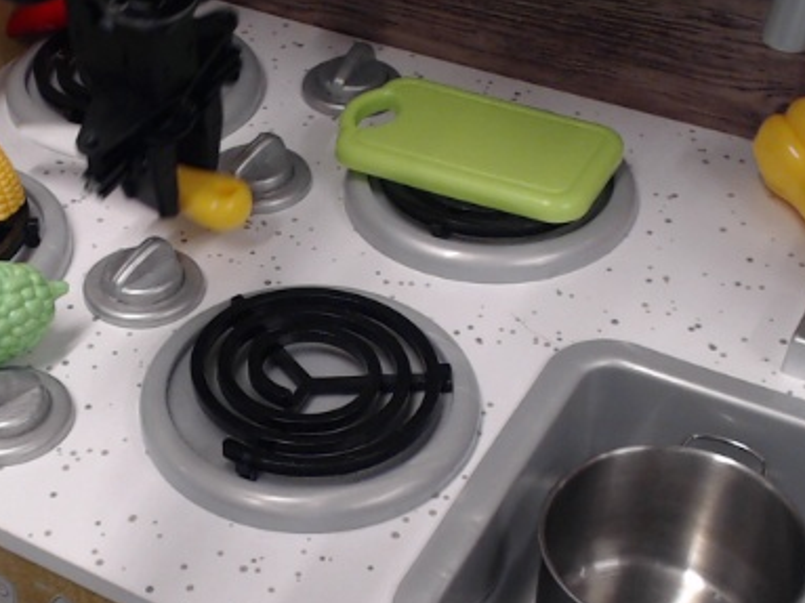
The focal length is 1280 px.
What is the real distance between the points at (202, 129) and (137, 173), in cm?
4.2
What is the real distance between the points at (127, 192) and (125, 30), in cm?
9.2
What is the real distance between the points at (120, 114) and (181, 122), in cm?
5.7
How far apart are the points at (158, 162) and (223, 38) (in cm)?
6.9
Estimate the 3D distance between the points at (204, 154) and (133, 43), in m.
0.09
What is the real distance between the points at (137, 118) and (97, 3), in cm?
4.8
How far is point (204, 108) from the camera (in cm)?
55.7
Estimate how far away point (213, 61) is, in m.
0.56
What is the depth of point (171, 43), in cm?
50.8
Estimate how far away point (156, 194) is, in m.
0.56
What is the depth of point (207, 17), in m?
0.55
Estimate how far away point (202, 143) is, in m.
0.58
